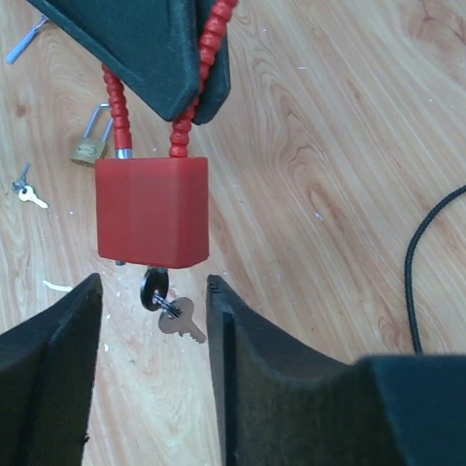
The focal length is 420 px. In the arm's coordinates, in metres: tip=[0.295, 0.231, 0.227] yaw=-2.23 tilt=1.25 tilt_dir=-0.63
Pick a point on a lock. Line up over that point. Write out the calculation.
Lock: at (151, 189)
Going straight down, the gripper lands at: (156, 285)
Gap right in the picture ≈ 0.005 m
Gap up in the picture ≈ 0.016 m
Picture right, in the arm's axes = (cos(yaw), sin(yaw)) = (cos(-2.23), sin(-2.23)) = (-0.612, -0.790)
Picture up, in the arm's axes = (-sin(yaw), cos(yaw)) = (0.790, -0.612)
Move = gap right · picture right + gap up · picture up = 0.005 · (-0.612, -0.790) + 0.016 · (0.790, -0.612) = (0.010, -0.014) m
New position = tip + move = (0.295, 0.231) + (0.010, -0.014) = (0.305, 0.217) m
Length of the move = √(0.010² + (-0.014)²) = 0.017 m
Lined up before moving (within 0.02 m)? 0.017 < 0.02, so yes
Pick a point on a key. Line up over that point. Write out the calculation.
Key: at (26, 193)
Going straight down, the gripper lands at: (156, 285)
Gap right in the picture ≈ -0.164 m
Gap up in the picture ≈ 0.153 m
Picture right, in the arm's axes = (cos(yaw), sin(yaw)) = (cos(-2.23), sin(-2.23)) = (-0.612, -0.790)
Picture up, in the arm's axes = (-sin(yaw), cos(yaw)) = (0.790, -0.612)
Move = gap right · picture right + gap up · picture up = -0.164 · (-0.612, -0.790) + 0.153 · (0.790, -0.612) = (0.221, 0.036) m
New position = tip + move = (0.295, 0.231) + (0.221, 0.036) = (0.516, 0.267) m
Length of the move = √(0.221² + 0.036²) = 0.224 m
Lined up before moving (within 0.02 m)? 0.224 ≥ 0.02, so no
